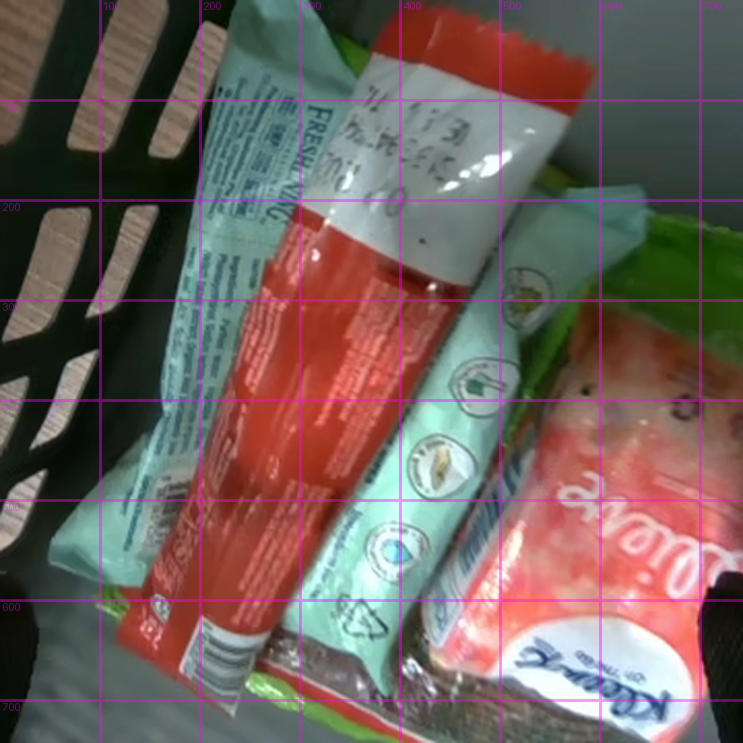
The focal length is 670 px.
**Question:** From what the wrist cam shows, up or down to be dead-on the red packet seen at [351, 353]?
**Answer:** Up

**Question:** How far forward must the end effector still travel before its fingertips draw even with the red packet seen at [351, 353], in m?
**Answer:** 0.042 m

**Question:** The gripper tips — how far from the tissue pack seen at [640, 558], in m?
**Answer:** 0.056 m

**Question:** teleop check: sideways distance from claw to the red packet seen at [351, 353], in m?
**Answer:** 0.003 m left

